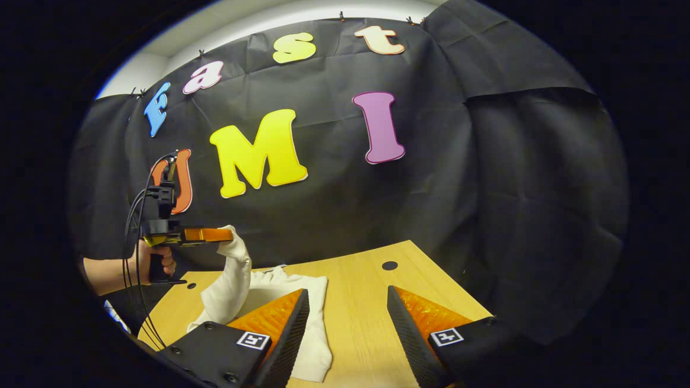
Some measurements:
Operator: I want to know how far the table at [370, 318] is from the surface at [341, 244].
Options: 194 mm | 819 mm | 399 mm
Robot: 399 mm
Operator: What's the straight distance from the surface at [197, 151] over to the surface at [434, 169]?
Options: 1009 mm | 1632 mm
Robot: 1009 mm
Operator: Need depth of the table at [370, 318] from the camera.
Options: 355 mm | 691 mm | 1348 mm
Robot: 355 mm
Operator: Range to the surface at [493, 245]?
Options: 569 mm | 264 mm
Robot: 569 mm
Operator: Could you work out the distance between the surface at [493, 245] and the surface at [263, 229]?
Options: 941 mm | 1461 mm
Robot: 941 mm
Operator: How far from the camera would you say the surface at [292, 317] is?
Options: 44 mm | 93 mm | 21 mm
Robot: 93 mm
